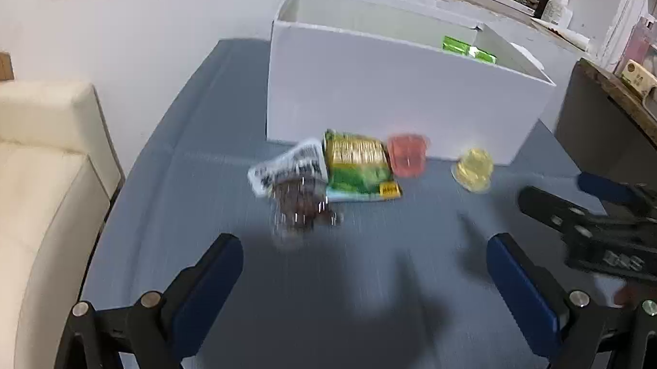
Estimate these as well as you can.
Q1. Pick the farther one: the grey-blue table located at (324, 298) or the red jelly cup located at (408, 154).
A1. The farther one is the red jelly cup.

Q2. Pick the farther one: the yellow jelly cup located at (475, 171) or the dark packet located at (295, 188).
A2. The farther one is the yellow jelly cup.

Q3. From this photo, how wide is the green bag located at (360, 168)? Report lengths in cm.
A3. Roughly 5.5 centimeters.

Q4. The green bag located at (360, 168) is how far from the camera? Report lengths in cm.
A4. Depth: 25.2 centimeters.

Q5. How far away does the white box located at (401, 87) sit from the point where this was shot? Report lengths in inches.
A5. I'd say 9.9 inches.

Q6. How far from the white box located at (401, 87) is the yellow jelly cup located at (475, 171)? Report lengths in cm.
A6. My estimate is 11.6 centimeters.

